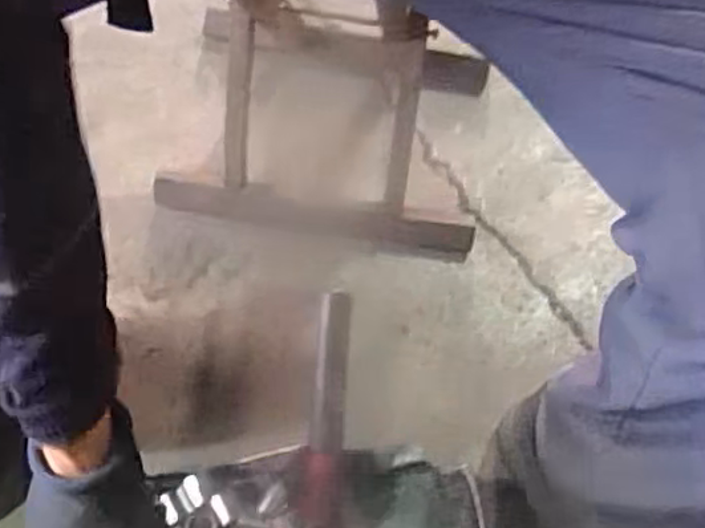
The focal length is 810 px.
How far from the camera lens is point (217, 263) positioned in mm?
781

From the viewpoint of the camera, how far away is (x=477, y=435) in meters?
0.725

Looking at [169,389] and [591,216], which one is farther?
[591,216]

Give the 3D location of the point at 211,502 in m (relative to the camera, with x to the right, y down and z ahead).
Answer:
(-0.116, 0.198, 0.653)

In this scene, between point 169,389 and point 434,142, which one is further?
point 434,142

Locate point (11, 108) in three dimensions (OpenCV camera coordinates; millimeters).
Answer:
(-152, -69, 364)

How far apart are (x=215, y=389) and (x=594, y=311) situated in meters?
0.380

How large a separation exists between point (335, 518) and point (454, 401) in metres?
0.163

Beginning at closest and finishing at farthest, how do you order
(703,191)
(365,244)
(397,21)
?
(703,191), (397,21), (365,244)

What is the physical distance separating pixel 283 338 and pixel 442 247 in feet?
0.619

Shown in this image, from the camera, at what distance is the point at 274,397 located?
71.5 cm

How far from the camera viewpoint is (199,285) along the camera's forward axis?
782 mm

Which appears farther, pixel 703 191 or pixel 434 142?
pixel 434 142

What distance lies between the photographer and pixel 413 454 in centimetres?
66.6

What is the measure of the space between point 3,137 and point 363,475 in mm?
419

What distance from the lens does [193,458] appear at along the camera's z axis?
66.7 cm

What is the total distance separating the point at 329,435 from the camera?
0.662m

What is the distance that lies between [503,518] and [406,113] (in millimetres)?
380

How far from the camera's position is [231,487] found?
66.2 centimetres

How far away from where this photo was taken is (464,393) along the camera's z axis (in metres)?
0.747

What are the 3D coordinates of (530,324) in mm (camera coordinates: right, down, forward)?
(173, 60, 787)

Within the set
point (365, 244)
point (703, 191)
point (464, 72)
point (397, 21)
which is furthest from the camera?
point (464, 72)

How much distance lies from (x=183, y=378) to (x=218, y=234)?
14.5 cm
